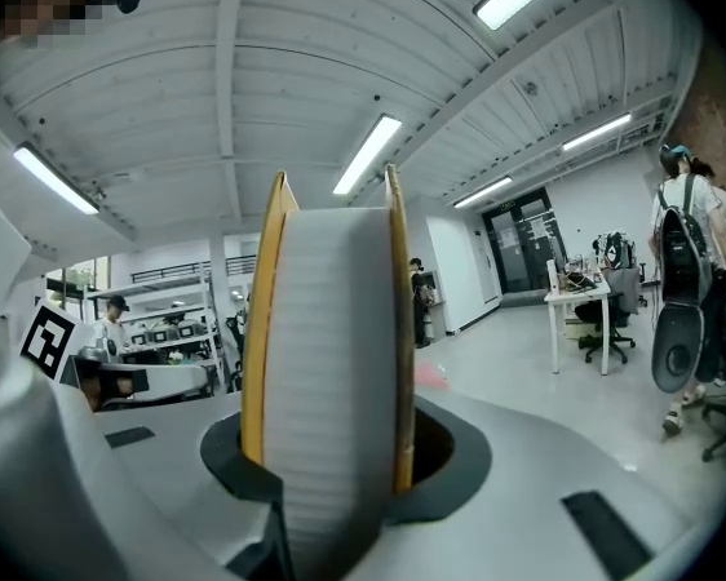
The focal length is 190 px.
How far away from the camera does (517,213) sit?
3.899m

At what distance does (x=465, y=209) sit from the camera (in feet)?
14.087

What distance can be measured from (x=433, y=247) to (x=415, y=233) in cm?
51.6

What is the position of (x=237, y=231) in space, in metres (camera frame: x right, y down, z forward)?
(-1.992, -0.926, 2.654)

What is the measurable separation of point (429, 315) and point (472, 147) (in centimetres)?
280.5

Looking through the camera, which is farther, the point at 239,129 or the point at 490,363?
the point at 490,363

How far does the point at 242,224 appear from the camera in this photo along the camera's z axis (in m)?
2.692

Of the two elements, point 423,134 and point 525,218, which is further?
point 525,218

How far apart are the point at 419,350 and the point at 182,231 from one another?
170.34 inches

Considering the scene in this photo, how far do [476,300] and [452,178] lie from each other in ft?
8.360

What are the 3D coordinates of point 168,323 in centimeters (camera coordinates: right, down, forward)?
(-254.0, 46.9, 186.3)

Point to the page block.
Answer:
(330, 385)

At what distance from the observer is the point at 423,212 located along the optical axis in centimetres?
355.2

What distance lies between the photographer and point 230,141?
1196 mm

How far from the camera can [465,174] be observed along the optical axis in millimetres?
3039

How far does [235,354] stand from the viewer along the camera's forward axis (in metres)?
2.479

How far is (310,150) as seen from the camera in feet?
6.008

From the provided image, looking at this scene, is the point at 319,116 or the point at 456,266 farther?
the point at 456,266
